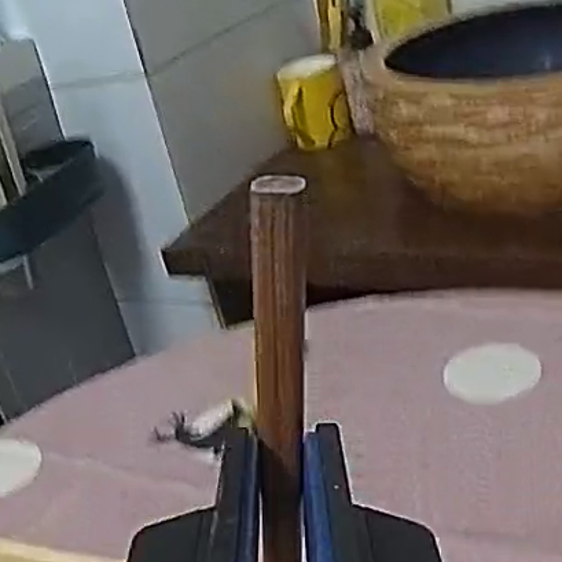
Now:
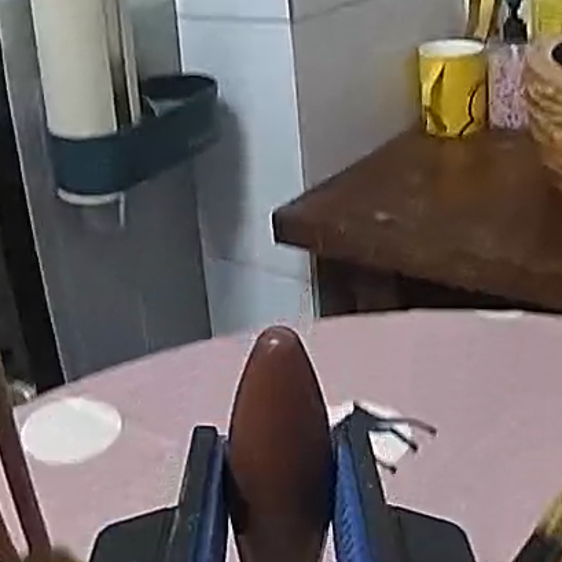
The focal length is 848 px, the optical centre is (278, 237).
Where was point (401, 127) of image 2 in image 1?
[273, 148]
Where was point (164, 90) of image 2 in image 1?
[44, 159]
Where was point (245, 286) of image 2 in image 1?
[157, 319]
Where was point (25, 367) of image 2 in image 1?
out of view
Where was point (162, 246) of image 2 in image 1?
[76, 297]
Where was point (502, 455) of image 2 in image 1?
[361, 425]
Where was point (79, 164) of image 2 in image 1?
out of view
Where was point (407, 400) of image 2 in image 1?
hidden
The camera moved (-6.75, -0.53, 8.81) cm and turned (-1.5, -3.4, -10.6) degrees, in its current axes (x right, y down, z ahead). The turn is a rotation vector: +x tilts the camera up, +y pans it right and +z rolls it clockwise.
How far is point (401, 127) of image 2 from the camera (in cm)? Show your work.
Same point in image 1: (273, 148)
Lens distortion: small
Corrected for the turn = (273, 148) rotated by (1.5, 3.4, 10.6) degrees = (342, 131)
Shift in x = 342 - 401 = -59 px
Pixels from centre = 342 - 278 = 64 px
Depth = (focal length * move right - pixels from centre * move ahead) / shift = (848 * (-6.75) - 64 * 8.81) / (-59) = (-5724 - 563.84) / (-59) = -6287.84 / (-59) = 106.6 cm
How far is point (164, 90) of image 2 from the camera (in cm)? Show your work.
Same point in image 1: (44, 159)
Lens distortion: too large to triangulate
Depth by eye: about 87.8 cm
